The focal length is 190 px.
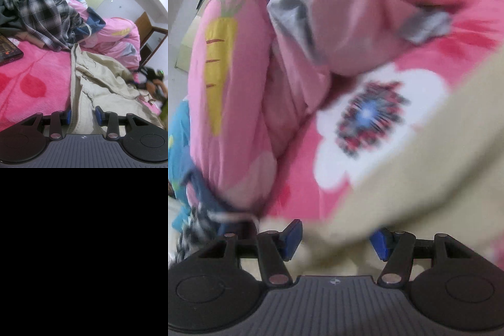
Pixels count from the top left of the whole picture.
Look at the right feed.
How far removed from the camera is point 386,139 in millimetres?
229

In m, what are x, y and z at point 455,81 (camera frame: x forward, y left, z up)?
(0.176, -0.139, 0.102)

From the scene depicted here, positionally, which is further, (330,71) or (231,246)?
(330,71)

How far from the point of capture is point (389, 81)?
0.264 meters

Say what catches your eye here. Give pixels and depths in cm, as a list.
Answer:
- pink blanket [291,97]: 37.2 cm
- pink quilt [233,103]: 29.6 cm

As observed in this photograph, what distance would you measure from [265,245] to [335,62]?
0.307 meters

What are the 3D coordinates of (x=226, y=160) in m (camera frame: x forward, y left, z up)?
(0.313, 0.199, 0.016)

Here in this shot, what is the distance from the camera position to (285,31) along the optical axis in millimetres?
253

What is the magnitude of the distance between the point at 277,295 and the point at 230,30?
41.6cm

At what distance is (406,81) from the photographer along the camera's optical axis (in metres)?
0.239

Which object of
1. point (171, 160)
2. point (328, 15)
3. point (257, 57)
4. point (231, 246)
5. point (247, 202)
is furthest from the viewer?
point (171, 160)

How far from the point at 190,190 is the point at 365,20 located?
52.2cm

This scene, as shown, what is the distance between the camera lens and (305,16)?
221 mm

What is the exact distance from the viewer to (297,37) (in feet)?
0.818

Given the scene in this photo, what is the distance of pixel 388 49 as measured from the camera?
262 millimetres

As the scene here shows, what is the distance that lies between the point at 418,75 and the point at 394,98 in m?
0.048

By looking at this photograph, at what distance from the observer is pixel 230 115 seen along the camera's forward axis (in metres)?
0.296

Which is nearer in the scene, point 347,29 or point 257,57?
point 347,29
